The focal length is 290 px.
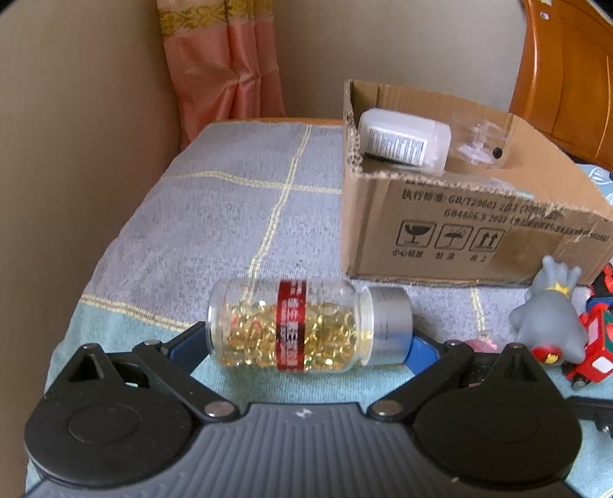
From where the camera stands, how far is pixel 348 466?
0.139 feet

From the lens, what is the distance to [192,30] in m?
0.377

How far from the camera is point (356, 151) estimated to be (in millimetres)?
143

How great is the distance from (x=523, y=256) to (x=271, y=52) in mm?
648

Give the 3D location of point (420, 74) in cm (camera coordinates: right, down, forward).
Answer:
(35.1, -55.0, 67.6)

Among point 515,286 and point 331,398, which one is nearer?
point 331,398

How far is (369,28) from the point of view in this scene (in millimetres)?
601

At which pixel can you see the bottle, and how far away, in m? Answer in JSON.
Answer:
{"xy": [307, 326], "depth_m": 0.118}

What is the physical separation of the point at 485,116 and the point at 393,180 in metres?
0.304

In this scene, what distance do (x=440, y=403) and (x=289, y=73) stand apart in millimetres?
905

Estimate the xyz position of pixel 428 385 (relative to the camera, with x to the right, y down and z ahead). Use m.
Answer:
(0.034, 0.035, 0.068)

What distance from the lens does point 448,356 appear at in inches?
3.32

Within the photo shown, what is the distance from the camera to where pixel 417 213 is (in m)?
0.139

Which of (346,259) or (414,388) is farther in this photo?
(346,259)

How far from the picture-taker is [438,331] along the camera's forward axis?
158mm

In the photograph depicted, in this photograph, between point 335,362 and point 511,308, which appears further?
point 511,308

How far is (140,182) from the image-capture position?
49.7 cm

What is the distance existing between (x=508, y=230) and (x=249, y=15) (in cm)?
58.4
